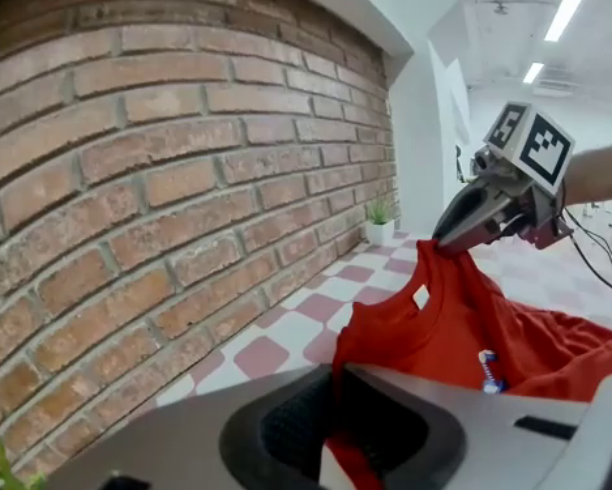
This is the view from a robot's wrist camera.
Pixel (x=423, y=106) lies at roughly 59.5 cm from the camera.
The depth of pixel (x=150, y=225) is 23.6 cm.
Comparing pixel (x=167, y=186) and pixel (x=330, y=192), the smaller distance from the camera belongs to pixel (x=167, y=186).
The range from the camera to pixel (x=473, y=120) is 366.0 cm.
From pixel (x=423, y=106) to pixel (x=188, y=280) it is 89.2 cm.
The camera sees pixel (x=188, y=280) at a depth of 27.6 cm.
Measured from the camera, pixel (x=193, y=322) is 28.1 cm away.
